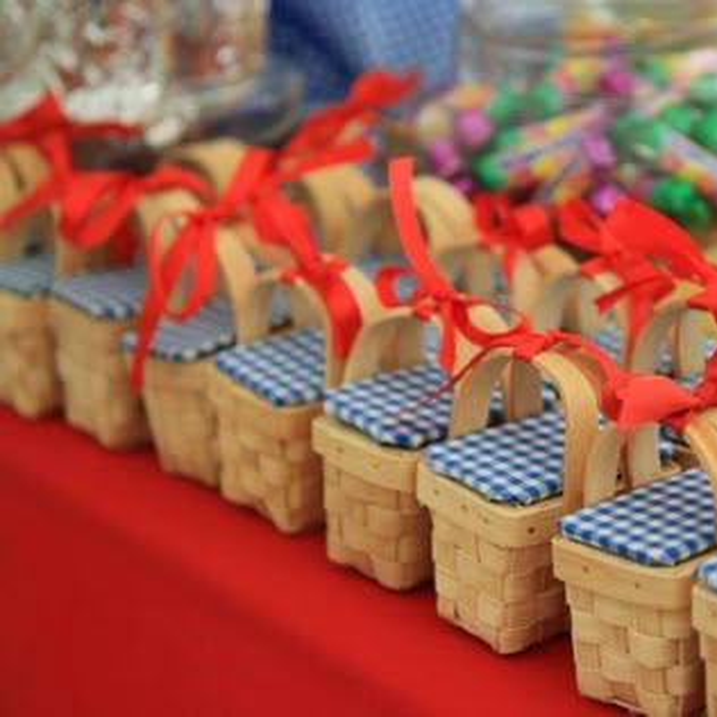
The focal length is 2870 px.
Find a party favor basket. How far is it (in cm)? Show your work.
Location: (386, 445)
Edge pixels: (366, 575), (409, 309)
Size in the image = √((409 - 366)² + (575 - 309)²) = 269 px
Real size ≈ 9.8 cm
Distance = focal length × real size / size in the image = 2870 × 9.8 / 269 = 104.6 cm
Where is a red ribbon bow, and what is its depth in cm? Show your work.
Location: (205, 221)
Edge pixels: (132, 366), (364, 139)
Size in the image = √((364 - 132)² + (366 - 139)²) = 325 px
Real size ≈ 13.4 cm
Distance = focal length × real size / size in the image = 2870 × 13.4 / 325 = 118.3 cm
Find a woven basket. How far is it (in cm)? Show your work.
Location: (504, 534)
Edge pixels: (488, 645), (538, 355)
Size in the image = √((538 - 488)² + (645 - 355)²) = 294 px
Real size ≈ 10.1 cm
Distance = focal length × real size / size in the image = 2870 × 10.1 / 294 = 98.6 cm
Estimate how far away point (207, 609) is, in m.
1.07
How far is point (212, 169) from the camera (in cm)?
129.6
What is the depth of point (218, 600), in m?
1.07
